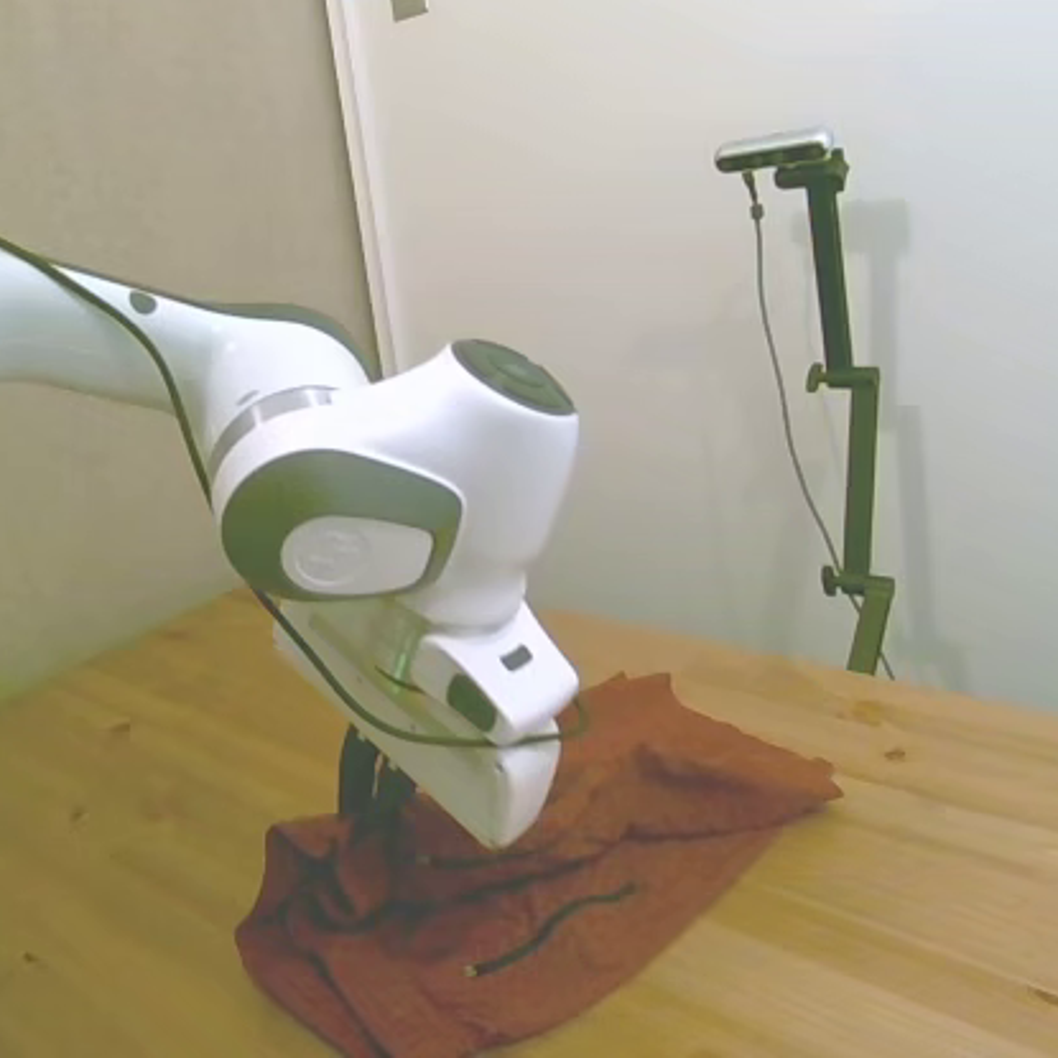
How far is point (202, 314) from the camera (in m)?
0.529
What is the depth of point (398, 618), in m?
0.529
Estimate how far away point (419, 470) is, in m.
0.465
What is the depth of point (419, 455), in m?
0.467
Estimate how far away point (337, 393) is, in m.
0.480
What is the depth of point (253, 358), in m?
0.516
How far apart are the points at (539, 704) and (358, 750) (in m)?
0.154
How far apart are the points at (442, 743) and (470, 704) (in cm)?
5.4
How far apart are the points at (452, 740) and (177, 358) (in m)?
0.259
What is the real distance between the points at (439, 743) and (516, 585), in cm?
10.5
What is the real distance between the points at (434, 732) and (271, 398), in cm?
21.9
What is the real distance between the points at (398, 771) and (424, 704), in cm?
6.1
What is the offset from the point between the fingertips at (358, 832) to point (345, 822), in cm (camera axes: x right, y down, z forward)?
-0.7, -1.1, -1.1
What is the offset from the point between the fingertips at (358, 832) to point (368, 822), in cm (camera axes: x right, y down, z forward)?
0.9, -1.7, -2.6
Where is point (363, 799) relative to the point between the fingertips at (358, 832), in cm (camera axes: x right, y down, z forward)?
0.5, -2.8, -1.7
